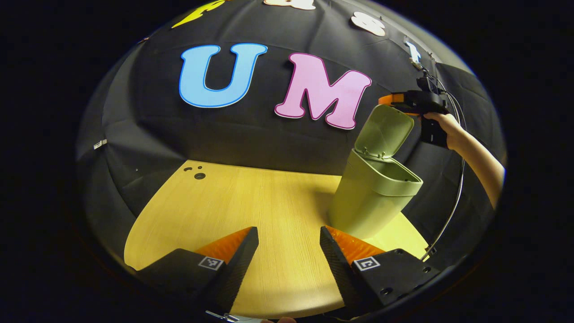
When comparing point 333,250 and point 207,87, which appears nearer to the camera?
point 333,250

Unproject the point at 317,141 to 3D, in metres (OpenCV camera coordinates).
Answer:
(0.137, -0.125, 0.628)

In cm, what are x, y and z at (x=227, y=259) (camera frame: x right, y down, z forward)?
(-4.4, 7.9, 7.8)

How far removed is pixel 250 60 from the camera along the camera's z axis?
366 millimetres

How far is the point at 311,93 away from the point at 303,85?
47 mm

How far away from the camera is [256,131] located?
57.7cm

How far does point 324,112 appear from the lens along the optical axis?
0.54 meters

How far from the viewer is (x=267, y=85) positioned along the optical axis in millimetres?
451

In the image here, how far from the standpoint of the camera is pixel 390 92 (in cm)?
47.7

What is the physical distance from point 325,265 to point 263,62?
0.78 metres

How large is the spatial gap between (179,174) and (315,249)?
0.68 m

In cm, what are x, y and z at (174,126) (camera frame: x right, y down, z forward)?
(-51.8, -20.8, 49.0)

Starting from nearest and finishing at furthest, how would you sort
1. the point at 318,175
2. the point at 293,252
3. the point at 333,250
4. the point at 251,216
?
the point at 333,250, the point at 293,252, the point at 251,216, the point at 318,175

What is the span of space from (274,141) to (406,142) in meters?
0.80

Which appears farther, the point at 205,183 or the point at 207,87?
the point at 205,183

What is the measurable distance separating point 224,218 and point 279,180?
328 millimetres

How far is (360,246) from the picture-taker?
9.3 centimetres

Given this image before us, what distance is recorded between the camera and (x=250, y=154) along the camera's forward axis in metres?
0.65

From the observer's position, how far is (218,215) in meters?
0.42

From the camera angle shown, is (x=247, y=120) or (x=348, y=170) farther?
(x=247, y=120)

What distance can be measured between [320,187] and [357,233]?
12.79 inches

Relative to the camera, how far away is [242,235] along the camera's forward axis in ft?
0.40

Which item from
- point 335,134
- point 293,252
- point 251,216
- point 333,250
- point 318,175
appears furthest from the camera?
point 318,175
